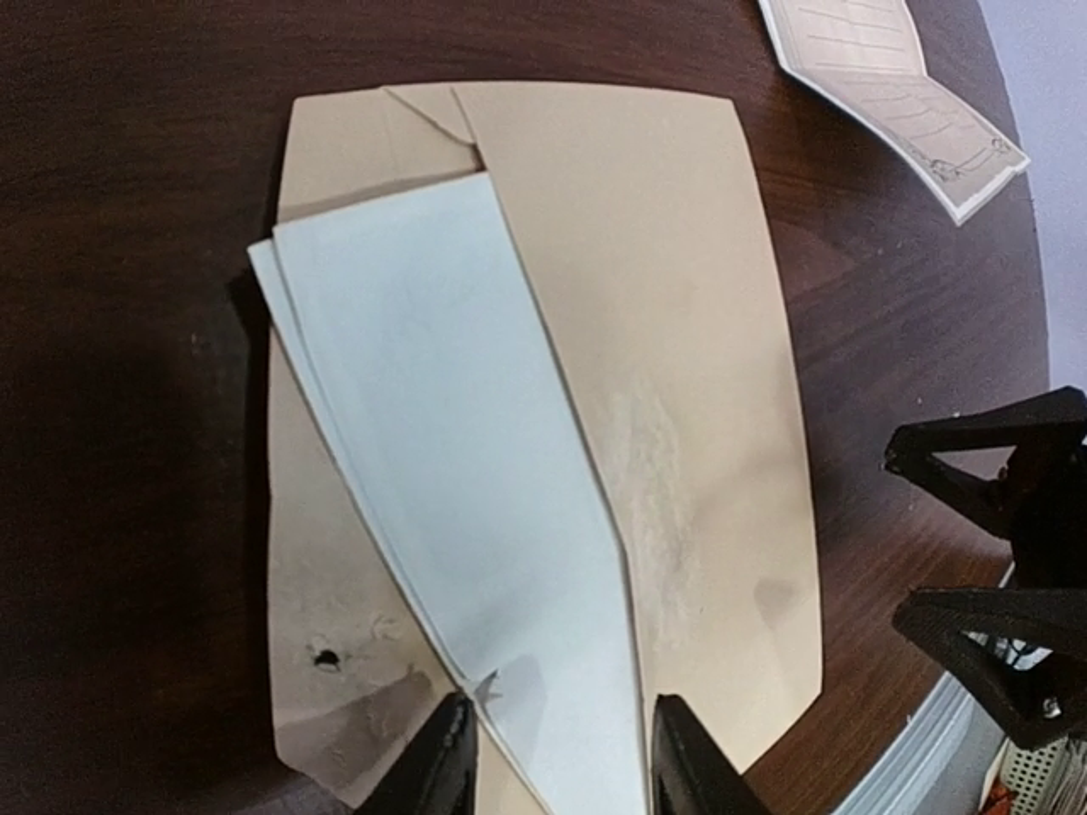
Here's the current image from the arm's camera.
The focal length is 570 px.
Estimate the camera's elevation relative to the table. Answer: Approx. 10.4cm
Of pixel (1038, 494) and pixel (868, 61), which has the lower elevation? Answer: Pixel (868, 61)
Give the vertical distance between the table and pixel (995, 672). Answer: Approx. 7.3cm
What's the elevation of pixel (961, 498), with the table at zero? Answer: Approx. 3.9cm
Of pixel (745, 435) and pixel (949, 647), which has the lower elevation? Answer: Pixel (745, 435)
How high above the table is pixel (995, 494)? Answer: Approx. 5.0cm
